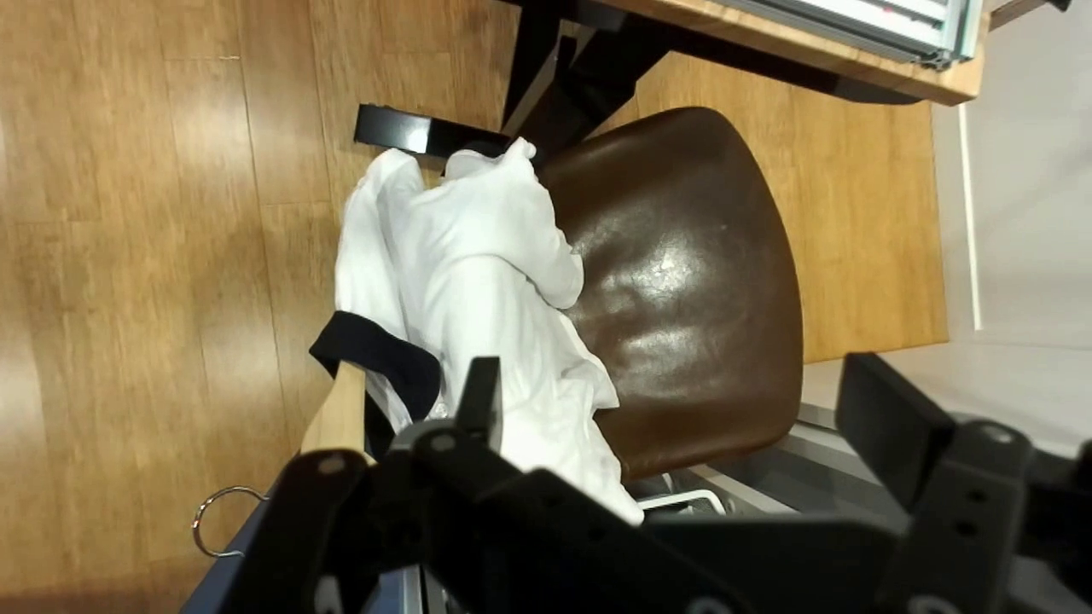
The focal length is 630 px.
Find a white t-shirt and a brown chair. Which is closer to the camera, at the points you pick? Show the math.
White t-shirt: at (485, 273), depth ≈ 49.8 cm
Brown chair: at (682, 290), depth ≈ 97.2 cm
Comparison: 49.8 < 97.2
Closer to the camera: white t-shirt
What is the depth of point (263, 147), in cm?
125.9
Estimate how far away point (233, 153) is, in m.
1.245
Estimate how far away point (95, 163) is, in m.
1.188
